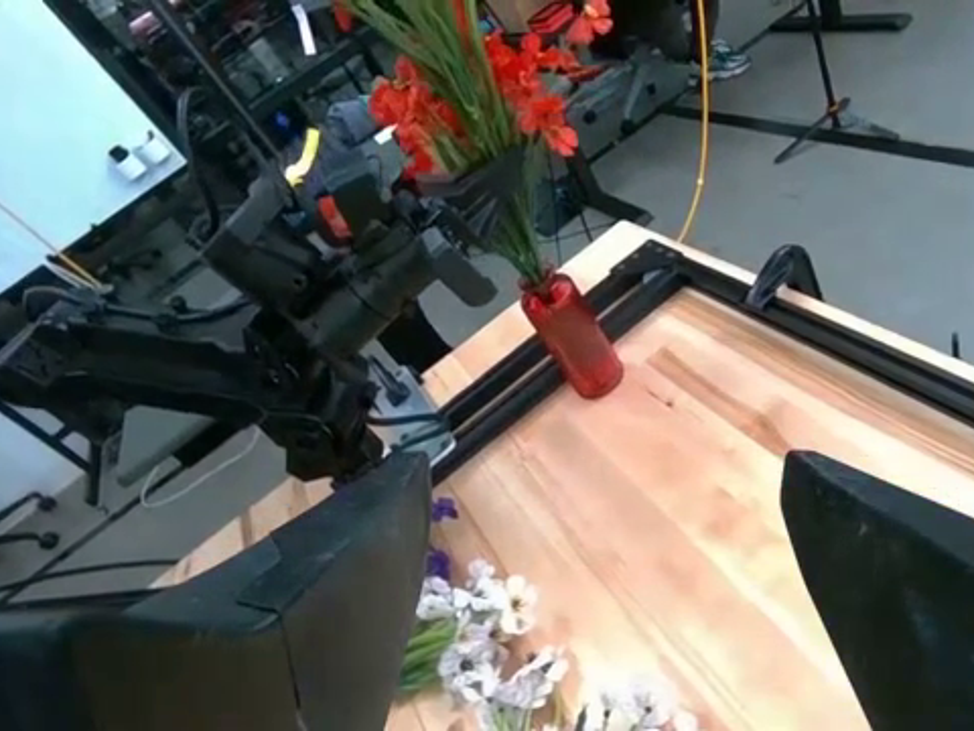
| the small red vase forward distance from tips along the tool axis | 42.8 cm |
